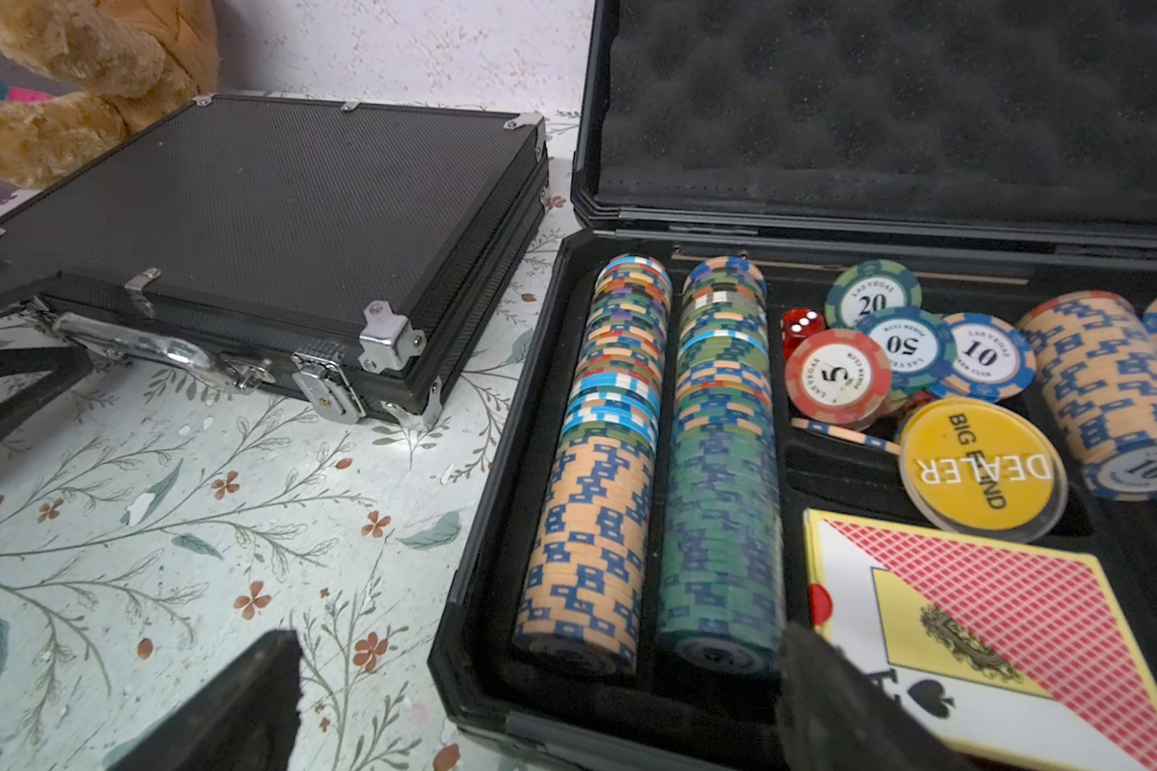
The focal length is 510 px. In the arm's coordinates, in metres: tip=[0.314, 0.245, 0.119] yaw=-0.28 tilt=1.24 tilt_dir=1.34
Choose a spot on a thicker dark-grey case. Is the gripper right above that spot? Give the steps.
Thicker dark-grey case: at (472, 636)
Where the gripper would land: (571, 735)
Gap right in the image ≈ -0.030 m
Gap up in the image ≈ 0.026 m
Image right, in the arm's axes = (cos(yaw), sin(yaw)) = (cos(-0.28), sin(-0.28)) = (0.961, -0.276)
Image up, in the arm's axes = (-sin(yaw), cos(yaw)) = (0.276, 0.961)
Move = gap right × image right + gap up × image up = -0.030 × (0.961, -0.276) + 0.026 × (0.276, 0.961) = (-0.022, 0.033) m
New position = tip + move = (0.314, 0.245) + (-0.022, 0.033) = (0.292, 0.278) m
Distance to move = √((-0.022)² + 0.033²) = 0.040 m
Lined up (within 0.02 m)? 0.040 ≥ 0.02, so no
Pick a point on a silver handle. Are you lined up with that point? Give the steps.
Silver handle: at (132, 339)
Where the gripper would land: (571, 735)
Gap right in the image ≈ -0.231 m
Gap up in the image ≈ 0.172 m
Image right, in the arm's axes = (cos(yaw), sin(yaw)) = (cos(-0.28), sin(-0.28)) = (0.961, -0.276)
Image up, in the arm's axes = (-sin(yaw), cos(yaw)) = (0.276, 0.961)
Move = gap right × image right + gap up × image up = -0.231 × (0.961, -0.276) + 0.172 × (0.276, 0.961) = (-0.175, 0.229) m
New position = tip + move = (0.314, 0.245) + (-0.175, 0.229) = (0.139, 0.474) m
Distance to move = √((-0.175)² + 0.229²) = 0.288 m
Lined up (within 0.02 m)? 0.288 ≥ 0.02, so no
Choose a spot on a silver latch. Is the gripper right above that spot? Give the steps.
Silver latch: at (326, 386)
Where the gripper would land: (571, 735)
Gap right in the image ≈ -0.115 m
Gap up in the image ≈ 0.136 m
Image right, in the arm's axes = (cos(yaw), sin(yaw)) = (cos(-0.28), sin(-0.28)) = (0.961, -0.276)
Image up, in the arm's axes = (-sin(yaw), cos(yaw)) = (0.276, 0.961)
Move = gap right × image right + gap up × image up = -0.115 × (0.961, -0.276) + 0.136 × (0.276, 0.961) = (-0.073, 0.162) m
New position = tip + move = (0.314, 0.245) + (-0.073, 0.162) = (0.241, 0.407) m
Distance to move = √((-0.073)² + 0.162²) = 0.178 m
Lined up (within 0.02 m)? 0.178 ≥ 0.02, so no
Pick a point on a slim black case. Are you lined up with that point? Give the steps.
Slim black case: at (275, 198)
Where the gripper would land: (571, 735)
Gap right in the image ≈ -0.166 m
Gap up in the image ≈ 0.250 m
Image right, in the arm's axes = (cos(yaw), sin(yaw)) = (cos(-0.28), sin(-0.28)) = (0.961, -0.276)
Image up, in the arm's axes = (-sin(yaw), cos(yaw)) = (0.276, 0.961)
Move = gap right × image right + gap up × image up = -0.166 × (0.961, -0.276) + 0.250 × (0.276, 0.961) = (-0.091, 0.286) m
New position = tip + move = (0.314, 0.245) + (-0.091, 0.286) = (0.223, 0.531) m
Distance to move = √((-0.091)² + 0.286²) = 0.300 m
Lined up (within 0.02 m)? 0.300 ≥ 0.02, so no
